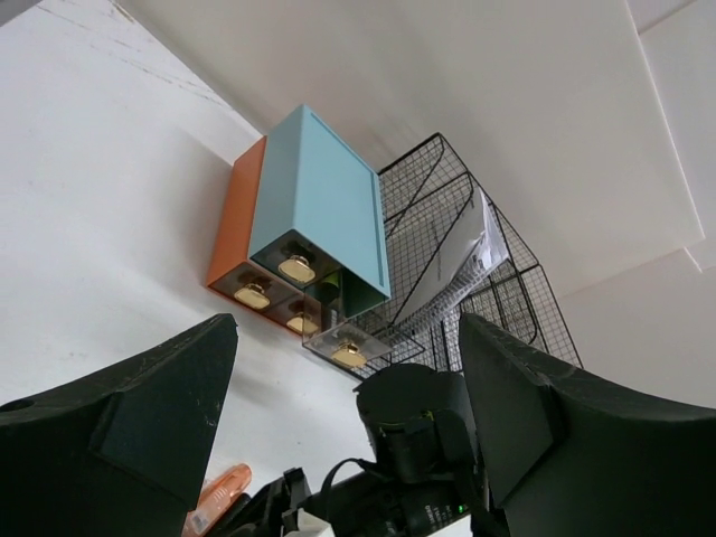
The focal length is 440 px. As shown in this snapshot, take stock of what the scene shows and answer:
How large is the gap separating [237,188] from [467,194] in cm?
35.9

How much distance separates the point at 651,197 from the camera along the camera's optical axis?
2.846 feet

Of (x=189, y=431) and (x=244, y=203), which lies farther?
(x=244, y=203)

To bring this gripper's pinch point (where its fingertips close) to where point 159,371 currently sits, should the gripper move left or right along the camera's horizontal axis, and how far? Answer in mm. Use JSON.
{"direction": "left", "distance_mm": 38}

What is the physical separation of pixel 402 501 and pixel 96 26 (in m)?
0.636

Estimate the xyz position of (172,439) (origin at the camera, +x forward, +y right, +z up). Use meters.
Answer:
(0.099, -0.043, -0.038)

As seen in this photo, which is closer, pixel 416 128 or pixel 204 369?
pixel 204 369

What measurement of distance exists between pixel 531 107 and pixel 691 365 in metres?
0.594

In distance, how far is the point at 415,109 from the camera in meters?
0.731

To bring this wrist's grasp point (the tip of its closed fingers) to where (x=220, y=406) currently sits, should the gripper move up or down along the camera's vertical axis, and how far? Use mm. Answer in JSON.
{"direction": "down", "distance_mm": 24}

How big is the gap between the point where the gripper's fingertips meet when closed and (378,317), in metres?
0.507

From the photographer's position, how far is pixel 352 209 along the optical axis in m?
0.549

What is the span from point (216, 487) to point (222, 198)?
1.173 ft

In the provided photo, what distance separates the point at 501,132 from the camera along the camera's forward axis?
2.502 feet

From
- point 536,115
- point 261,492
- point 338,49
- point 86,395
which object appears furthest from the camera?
point 536,115

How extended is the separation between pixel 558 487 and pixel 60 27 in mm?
650

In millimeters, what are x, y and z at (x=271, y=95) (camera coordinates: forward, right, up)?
(713, -147, 293)

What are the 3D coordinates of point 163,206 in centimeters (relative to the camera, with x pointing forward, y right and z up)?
(50.1, -22.7, 7.9)

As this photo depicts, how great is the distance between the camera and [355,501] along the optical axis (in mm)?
293

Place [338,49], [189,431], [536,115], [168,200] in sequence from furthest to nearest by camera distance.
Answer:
[536,115]
[338,49]
[168,200]
[189,431]

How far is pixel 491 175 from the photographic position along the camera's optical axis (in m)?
0.829

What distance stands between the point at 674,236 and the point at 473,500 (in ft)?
3.066

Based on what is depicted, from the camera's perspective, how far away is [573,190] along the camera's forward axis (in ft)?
2.808

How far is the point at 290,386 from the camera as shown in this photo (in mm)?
537

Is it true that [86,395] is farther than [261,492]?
No

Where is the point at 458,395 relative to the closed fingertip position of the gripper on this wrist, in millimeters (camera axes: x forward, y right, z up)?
(119, 65, -58)

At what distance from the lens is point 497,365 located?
10.7 cm
